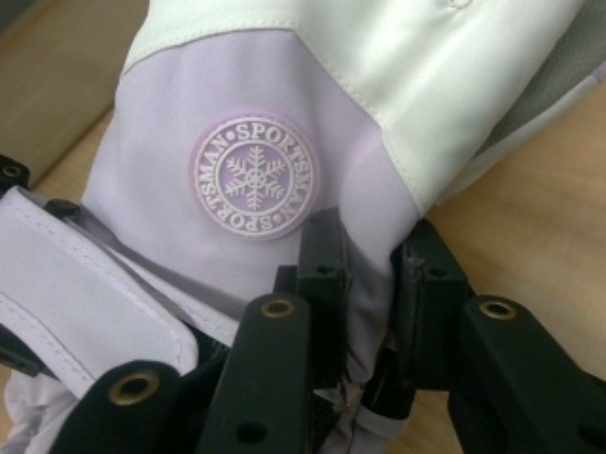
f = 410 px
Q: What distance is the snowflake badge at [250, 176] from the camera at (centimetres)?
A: Around 9.1 centimeters.
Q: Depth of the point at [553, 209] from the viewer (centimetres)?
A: Around 16.3 centimeters.
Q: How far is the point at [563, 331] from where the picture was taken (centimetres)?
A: Around 14.3 centimeters.
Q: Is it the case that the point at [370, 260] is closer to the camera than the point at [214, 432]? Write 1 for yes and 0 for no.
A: 0
